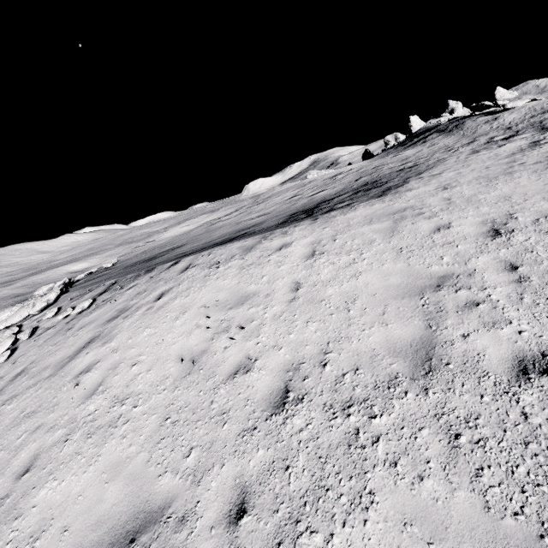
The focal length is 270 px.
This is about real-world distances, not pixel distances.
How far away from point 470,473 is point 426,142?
96.8 feet

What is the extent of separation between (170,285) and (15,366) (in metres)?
5.30

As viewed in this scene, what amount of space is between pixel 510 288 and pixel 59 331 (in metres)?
12.1

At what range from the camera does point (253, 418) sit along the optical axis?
4043 mm

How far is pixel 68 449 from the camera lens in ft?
15.3

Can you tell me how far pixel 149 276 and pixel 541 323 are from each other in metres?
10.1

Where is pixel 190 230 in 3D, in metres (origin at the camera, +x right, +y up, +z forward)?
(-7.33, 3.79, 24.05)

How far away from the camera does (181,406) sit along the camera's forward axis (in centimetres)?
466

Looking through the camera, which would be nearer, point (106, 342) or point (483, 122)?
point (106, 342)

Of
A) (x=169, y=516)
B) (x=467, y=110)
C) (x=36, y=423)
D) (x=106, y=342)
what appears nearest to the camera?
(x=169, y=516)

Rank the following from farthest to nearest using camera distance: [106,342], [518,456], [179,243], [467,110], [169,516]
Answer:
[467,110] > [179,243] > [106,342] > [169,516] > [518,456]

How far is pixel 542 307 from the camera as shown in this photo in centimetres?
414

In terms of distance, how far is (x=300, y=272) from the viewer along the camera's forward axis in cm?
694

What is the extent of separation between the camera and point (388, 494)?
2818 millimetres

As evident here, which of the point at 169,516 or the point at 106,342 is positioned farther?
the point at 106,342

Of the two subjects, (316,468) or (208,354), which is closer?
(316,468)

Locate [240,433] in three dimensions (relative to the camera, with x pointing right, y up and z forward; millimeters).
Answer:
(-482, -2275, 3904)

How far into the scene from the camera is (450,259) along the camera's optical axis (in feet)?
18.7

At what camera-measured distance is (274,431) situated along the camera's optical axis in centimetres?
377

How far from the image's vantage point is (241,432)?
3.91 meters

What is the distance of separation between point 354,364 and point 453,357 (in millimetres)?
1342

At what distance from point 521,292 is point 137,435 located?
22.0 feet

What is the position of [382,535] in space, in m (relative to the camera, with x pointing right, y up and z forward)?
(1.02, -2.47, 2.58)
